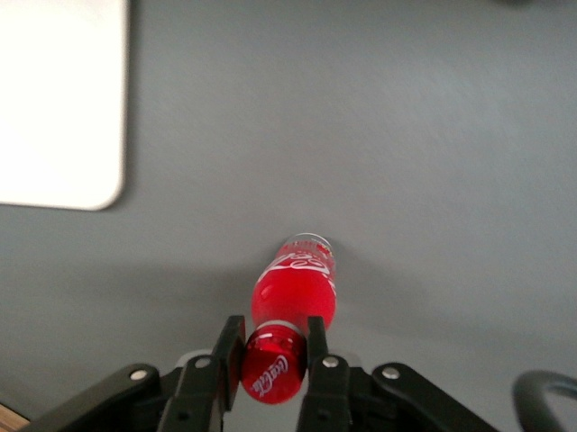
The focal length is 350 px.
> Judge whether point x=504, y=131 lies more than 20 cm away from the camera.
Yes.
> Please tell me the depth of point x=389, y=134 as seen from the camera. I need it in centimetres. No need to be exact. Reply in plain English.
That's 32 cm.
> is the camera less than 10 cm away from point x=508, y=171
No.
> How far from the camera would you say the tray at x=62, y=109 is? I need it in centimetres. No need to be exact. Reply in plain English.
Close to 35 cm.
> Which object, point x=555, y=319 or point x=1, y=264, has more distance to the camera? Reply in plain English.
Point x=1, y=264, I'd say.
